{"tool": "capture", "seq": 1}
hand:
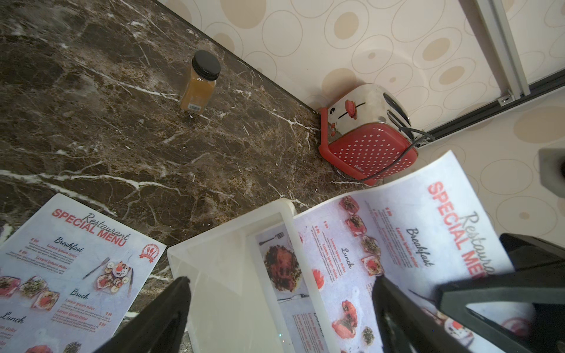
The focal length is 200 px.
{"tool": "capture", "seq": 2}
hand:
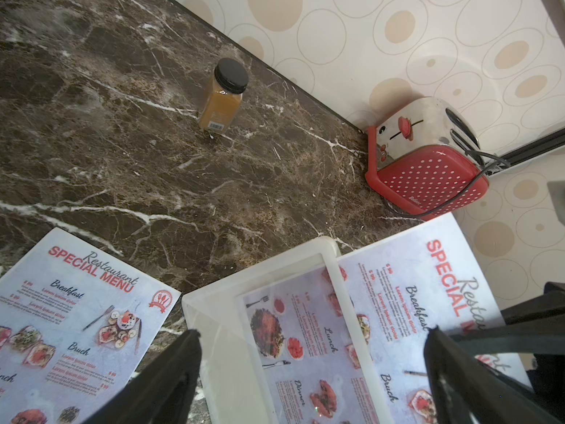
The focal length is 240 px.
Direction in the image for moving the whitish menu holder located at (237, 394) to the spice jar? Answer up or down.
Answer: up
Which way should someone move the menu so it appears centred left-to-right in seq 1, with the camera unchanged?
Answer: right
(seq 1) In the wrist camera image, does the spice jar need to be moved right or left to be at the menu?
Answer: left
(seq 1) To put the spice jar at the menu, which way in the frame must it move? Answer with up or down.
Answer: down
